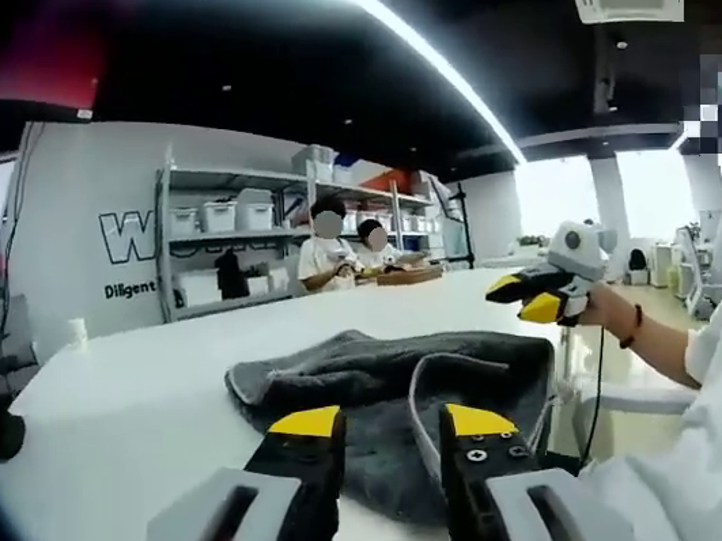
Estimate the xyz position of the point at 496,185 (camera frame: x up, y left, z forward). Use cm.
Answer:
(188.1, -291.2, 555.7)

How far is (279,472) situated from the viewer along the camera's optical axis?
6.4 centimetres

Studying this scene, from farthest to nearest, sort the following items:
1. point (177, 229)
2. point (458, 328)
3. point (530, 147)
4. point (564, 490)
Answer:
point (530, 147), point (177, 229), point (458, 328), point (564, 490)

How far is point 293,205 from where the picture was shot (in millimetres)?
3377

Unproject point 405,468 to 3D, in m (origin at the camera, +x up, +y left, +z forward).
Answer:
(-0.127, -0.026, 0.151)

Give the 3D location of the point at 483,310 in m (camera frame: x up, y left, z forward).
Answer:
(-0.094, -0.288, 0.631)

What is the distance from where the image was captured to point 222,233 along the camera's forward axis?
210.6 centimetres

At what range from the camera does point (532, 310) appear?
0.24 metres

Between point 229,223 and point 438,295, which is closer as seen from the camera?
point 438,295

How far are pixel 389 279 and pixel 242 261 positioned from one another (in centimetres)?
195.5

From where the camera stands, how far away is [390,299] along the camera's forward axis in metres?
1.01

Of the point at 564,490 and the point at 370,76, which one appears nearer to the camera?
the point at 564,490

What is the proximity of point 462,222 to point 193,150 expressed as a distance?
277.7 centimetres

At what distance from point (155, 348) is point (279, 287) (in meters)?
2.27

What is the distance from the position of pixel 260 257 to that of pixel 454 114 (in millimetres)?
3164

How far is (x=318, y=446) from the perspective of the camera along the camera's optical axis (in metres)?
0.08

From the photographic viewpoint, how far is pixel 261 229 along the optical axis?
7.929ft

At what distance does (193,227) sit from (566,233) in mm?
2478

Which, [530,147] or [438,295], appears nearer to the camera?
[438,295]

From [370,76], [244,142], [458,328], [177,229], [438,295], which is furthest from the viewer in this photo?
[244,142]

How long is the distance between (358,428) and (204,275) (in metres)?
2.46

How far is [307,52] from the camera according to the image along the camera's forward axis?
1976 mm

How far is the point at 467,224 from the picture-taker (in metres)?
2.30
